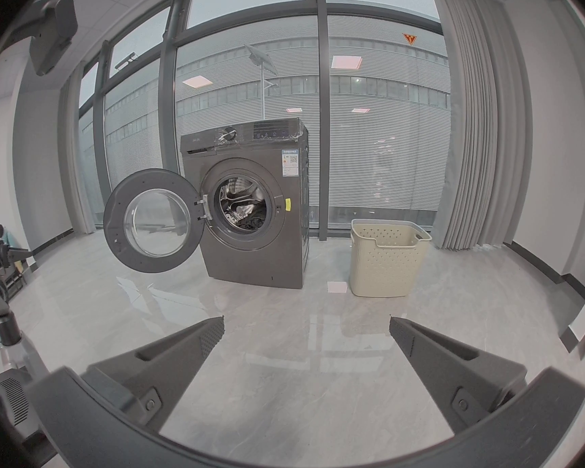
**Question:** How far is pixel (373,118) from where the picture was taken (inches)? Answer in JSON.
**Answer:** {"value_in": 43.7}

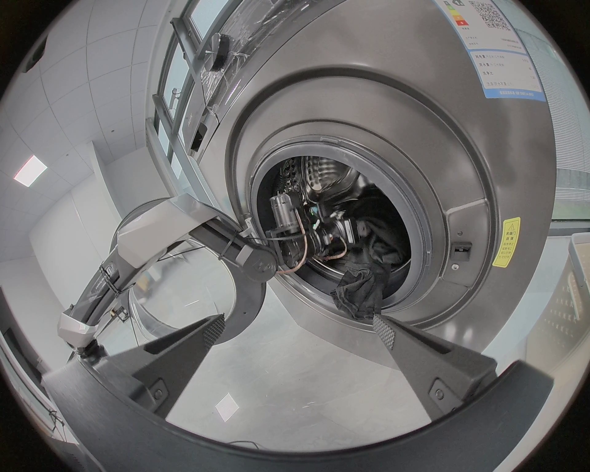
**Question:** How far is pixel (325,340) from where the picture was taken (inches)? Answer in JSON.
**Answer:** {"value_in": 21.2}

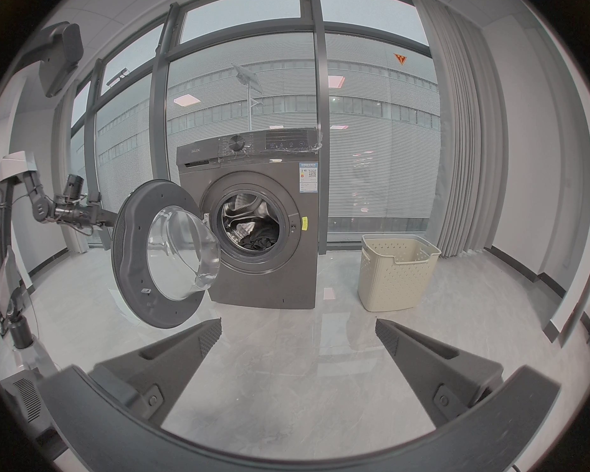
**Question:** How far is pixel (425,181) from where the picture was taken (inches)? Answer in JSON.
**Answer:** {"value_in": 47.5}

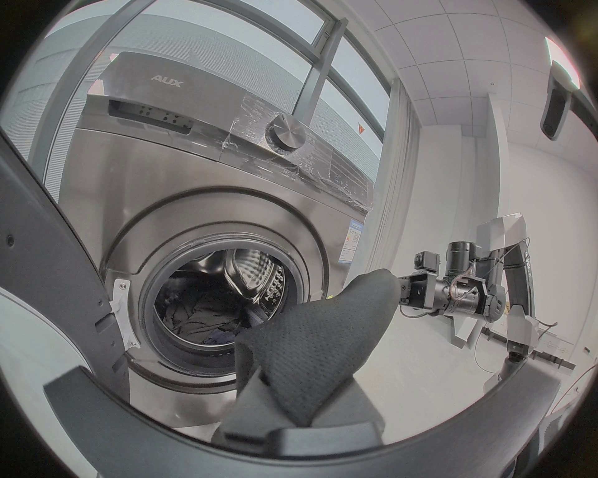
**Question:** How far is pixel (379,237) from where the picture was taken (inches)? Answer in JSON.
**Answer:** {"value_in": 62.6}

